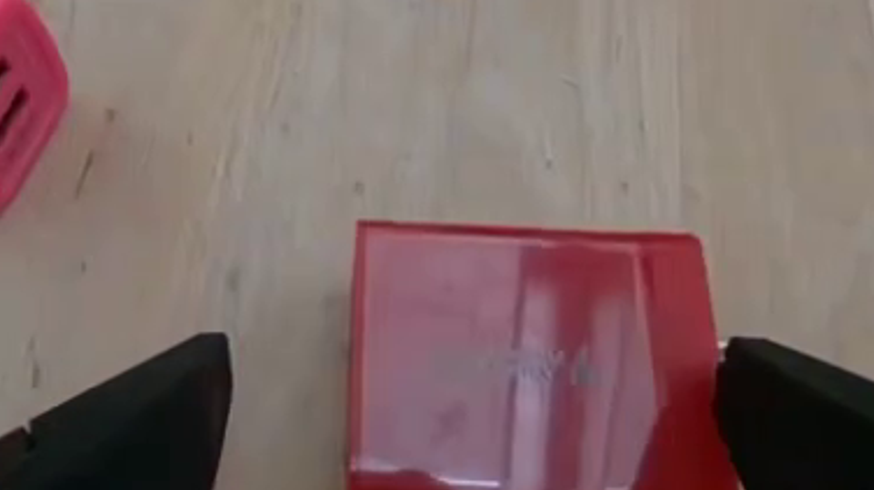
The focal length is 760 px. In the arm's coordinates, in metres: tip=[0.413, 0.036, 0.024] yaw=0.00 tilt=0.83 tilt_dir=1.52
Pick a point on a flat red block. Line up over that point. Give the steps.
Flat red block: at (533, 402)
Spot straight below the gripper: (468, 363)
Error right in the picture ≈ 0.008 m
Error up in the picture ≈ -0.006 m
Picture right, in the arm's axes = (cos(yaw), sin(yaw)) = (cos(0.00), sin(0.00)) = (1.000, 0.000)
Picture up, in the arm's axes = (-sin(yaw), cos(yaw)) = (0.000, 1.000)
Move = error right × picture right + error up × picture up = 0.008 × (1.000, 0.000) + (-0.006) × (0.000, 1.000) = (0.008, -0.006) m
Goal = tip + move = (0.413, 0.036) + (0.008, -0.006) = (0.421, 0.030) m
Length of the move = √(0.008² + (-0.006)²) = 0.010 m
Lined up already (within 0.02 m)? 0.010 < 0.02, so yes
